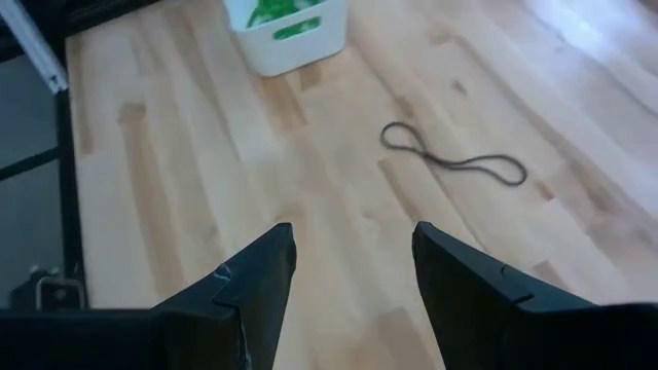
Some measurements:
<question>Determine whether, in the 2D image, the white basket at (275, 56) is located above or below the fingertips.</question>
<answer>above</answer>
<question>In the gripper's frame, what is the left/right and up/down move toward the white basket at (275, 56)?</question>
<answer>left 2.8 in, up 2.3 in</answer>
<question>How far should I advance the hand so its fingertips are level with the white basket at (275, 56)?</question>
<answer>12.8 in</answer>
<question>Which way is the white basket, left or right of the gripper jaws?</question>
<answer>left</answer>
